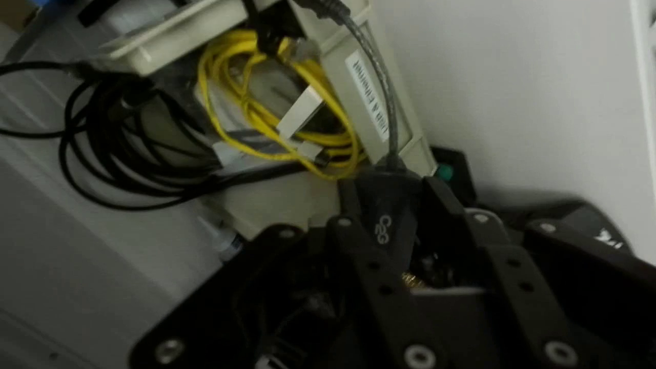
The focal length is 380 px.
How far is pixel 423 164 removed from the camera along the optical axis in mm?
306

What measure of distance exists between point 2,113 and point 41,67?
62 mm

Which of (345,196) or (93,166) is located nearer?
(345,196)

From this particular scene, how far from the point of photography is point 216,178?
426 mm

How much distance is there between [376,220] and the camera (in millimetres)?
166

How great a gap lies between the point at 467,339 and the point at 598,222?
0.861 ft

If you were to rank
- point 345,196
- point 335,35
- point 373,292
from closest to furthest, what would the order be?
point 373,292 < point 345,196 < point 335,35

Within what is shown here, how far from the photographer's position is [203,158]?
42.8 cm

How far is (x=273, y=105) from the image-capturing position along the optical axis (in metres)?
0.35

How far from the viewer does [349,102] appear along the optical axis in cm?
25.7

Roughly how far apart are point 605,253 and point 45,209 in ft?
1.68

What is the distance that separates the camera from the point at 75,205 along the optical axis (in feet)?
1.43

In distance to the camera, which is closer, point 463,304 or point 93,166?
point 463,304

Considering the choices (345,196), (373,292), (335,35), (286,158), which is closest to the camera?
(373,292)

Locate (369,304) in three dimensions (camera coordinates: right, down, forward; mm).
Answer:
(8, 25, 80)

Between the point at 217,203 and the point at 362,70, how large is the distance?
0.26 m

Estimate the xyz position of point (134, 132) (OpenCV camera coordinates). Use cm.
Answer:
(-21.0, -5.7, 40.4)

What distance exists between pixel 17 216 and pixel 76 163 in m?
0.09

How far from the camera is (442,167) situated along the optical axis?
0.33m

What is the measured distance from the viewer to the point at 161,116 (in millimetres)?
411

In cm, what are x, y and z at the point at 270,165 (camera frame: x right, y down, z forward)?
(-6.3, -2.2, 39.9)

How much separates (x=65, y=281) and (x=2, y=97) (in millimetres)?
222

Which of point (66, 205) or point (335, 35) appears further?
point (66, 205)
